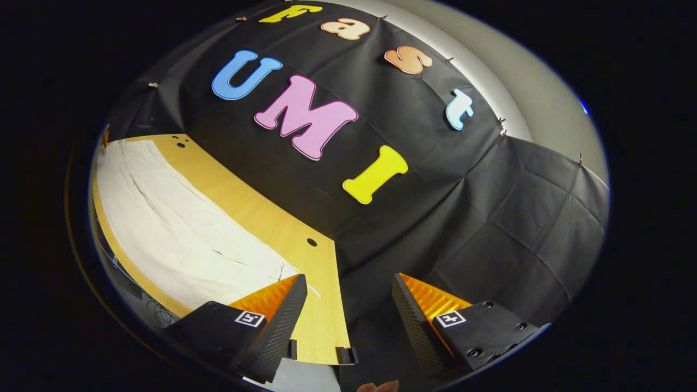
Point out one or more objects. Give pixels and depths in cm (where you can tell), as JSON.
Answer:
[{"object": "trousers", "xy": [179, 234]}, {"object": "black cloth backdrop", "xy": [490, 218], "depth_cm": 68.4}, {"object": "table", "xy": [316, 321], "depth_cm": 31.8}]

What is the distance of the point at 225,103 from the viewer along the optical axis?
52.6 centimetres

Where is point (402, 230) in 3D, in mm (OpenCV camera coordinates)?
(299, 189, 941)

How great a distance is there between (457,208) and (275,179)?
0.958 m

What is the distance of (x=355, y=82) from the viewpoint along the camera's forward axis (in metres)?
0.605

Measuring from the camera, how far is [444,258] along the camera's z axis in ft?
2.485

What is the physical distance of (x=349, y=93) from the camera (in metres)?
0.629

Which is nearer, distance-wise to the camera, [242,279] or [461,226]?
[242,279]

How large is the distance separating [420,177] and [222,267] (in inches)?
35.03

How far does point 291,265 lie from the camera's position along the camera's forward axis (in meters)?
0.488

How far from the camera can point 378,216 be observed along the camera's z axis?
899mm

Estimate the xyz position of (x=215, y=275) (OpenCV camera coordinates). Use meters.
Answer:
(-0.263, 0.167, 0.236)

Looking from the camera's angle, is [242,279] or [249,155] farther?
[249,155]

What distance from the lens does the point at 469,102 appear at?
2.216 ft

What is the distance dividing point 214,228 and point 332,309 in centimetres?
40.9

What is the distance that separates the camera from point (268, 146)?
0.680 meters

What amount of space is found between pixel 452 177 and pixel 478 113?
0.525 meters

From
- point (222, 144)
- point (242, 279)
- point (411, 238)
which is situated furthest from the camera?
point (411, 238)
